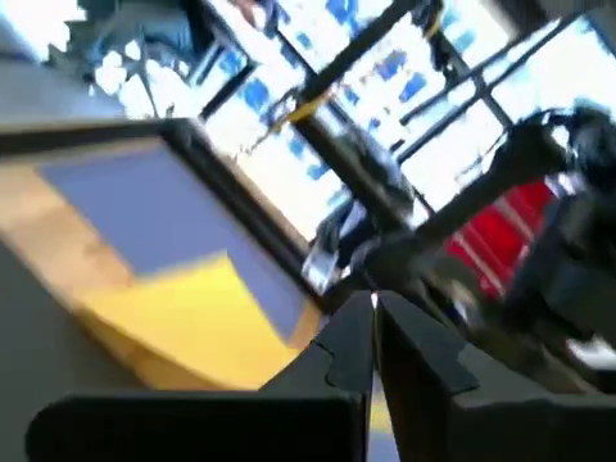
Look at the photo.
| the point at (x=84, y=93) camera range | 83.0 inches |
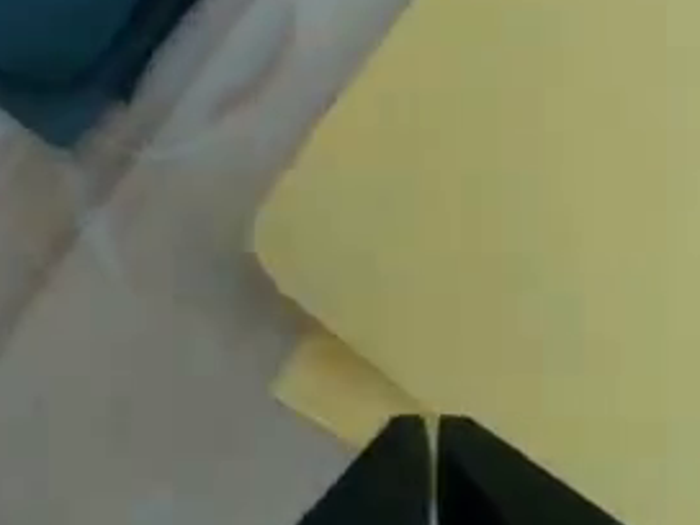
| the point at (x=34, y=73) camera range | 4.3 inches |
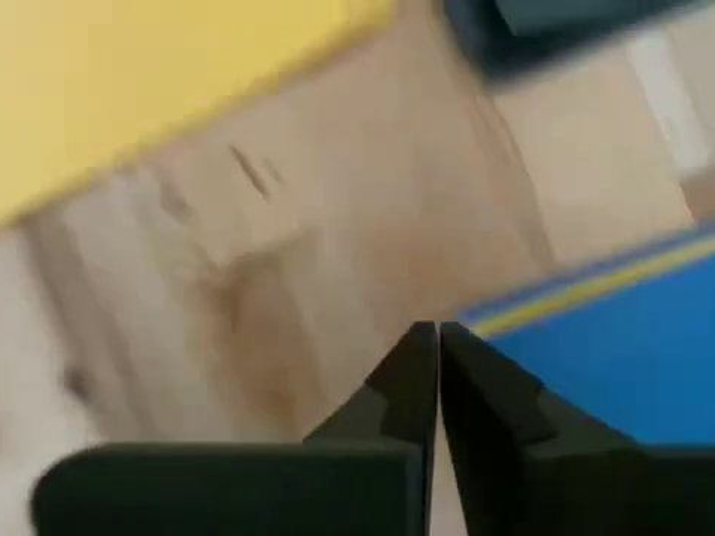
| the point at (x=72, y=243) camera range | 5.3 inches |
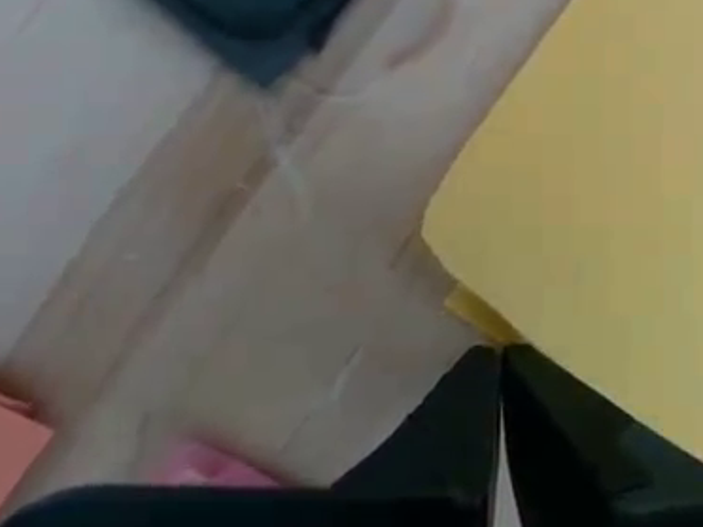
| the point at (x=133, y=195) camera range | 3.9 inches |
